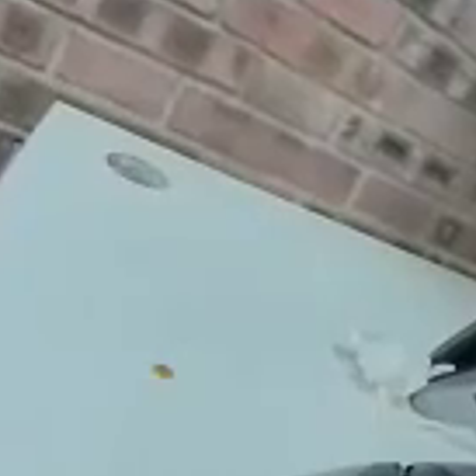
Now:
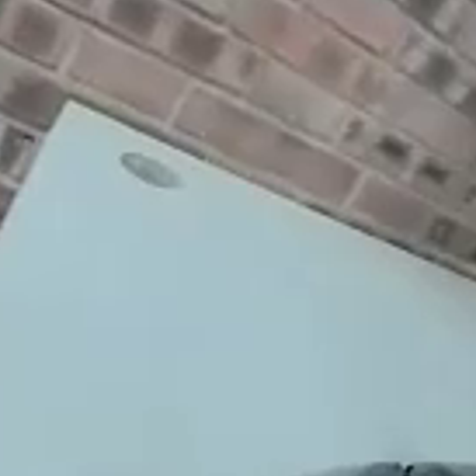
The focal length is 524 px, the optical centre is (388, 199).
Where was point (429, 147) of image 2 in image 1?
[431, 144]
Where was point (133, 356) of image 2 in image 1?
[101, 360]
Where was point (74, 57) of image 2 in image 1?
[62, 57]
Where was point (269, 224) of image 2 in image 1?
[263, 224]
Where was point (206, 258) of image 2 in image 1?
[191, 259]
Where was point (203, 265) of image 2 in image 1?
[187, 267]
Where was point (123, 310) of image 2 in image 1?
[94, 313]
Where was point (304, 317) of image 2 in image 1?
[294, 321]
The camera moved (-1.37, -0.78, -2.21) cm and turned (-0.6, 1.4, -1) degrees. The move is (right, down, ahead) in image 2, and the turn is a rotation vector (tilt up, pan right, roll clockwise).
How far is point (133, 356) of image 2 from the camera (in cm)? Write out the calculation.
Same point in image 1: (101, 360)
Lens distortion: too large to triangulate
Estimated depth ≈ 24.3 cm
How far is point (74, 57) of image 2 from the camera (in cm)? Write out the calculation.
Same point in image 1: (62, 57)
Lens distortion: too large to triangulate
Estimated depth ≈ 46.9 cm
